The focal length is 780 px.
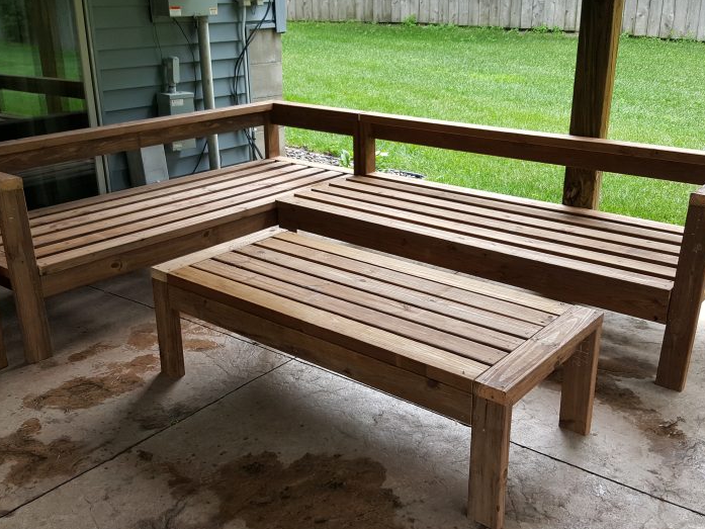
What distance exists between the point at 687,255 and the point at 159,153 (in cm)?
324

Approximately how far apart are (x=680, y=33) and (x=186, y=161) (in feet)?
18.7

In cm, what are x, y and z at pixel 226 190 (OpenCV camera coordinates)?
(-65, -38, 400)

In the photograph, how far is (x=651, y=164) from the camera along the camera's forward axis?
3208 mm

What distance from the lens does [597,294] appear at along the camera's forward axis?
2.77 m

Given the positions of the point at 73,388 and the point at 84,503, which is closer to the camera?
the point at 84,503

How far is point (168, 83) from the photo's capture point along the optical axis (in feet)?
15.7

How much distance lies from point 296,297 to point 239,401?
50 centimetres

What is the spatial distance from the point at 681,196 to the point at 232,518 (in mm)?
4224

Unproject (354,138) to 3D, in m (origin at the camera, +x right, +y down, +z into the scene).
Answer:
(0.01, -0.68, 4.21)

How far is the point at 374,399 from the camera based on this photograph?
276 cm

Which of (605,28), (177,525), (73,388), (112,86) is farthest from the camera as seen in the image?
(112,86)

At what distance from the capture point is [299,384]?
9.41 ft

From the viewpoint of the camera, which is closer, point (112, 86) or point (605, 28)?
point (605, 28)

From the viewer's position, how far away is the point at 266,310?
244cm

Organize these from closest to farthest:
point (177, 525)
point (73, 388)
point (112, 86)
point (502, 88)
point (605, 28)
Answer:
point (177, 525)
point (73, 388)
point (605, 28)
point (112, 86)
point (502, 88)

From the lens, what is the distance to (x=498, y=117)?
22.9 feet

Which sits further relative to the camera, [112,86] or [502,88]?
[502,88]

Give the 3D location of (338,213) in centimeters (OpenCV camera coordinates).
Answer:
(-6, -23, 350)

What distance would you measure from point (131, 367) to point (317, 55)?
7.31 m

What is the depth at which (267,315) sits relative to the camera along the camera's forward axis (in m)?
2.45

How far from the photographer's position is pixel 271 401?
9.01 feet

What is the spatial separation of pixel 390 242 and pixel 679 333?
1218mm
